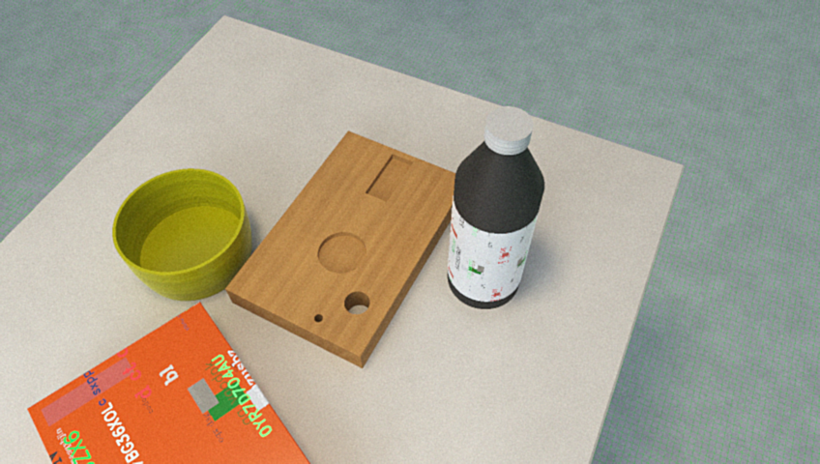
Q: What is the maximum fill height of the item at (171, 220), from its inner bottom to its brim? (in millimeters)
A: Roughly 48 mm.
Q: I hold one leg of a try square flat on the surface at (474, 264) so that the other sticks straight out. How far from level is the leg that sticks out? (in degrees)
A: Roughly 0 degrees.
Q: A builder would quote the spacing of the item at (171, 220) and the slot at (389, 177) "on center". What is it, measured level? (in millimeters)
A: Roughly 188 mm.
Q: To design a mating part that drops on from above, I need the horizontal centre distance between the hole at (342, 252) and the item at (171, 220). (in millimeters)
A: Roughly 137 mm.
